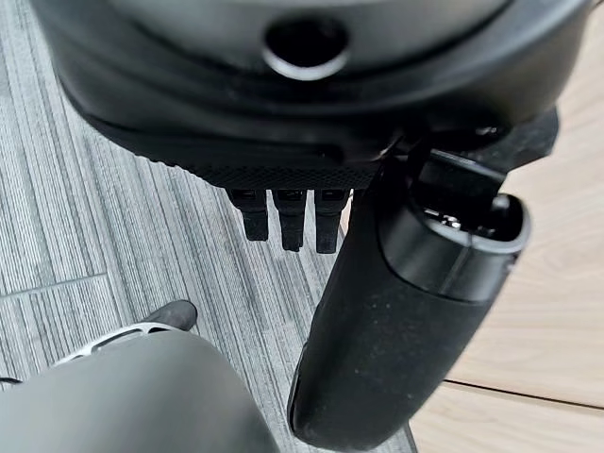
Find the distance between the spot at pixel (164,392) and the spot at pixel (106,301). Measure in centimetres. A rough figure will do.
Approximately 51 cm.
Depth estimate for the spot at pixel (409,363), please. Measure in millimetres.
About 73 mm.
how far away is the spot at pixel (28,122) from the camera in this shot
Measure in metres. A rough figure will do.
Estimated at 0.51 m.
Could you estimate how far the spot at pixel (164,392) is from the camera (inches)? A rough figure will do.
Roughly 4 in from the viewpoint.
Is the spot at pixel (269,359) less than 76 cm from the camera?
Yes.
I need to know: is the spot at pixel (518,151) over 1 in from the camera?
Yes.
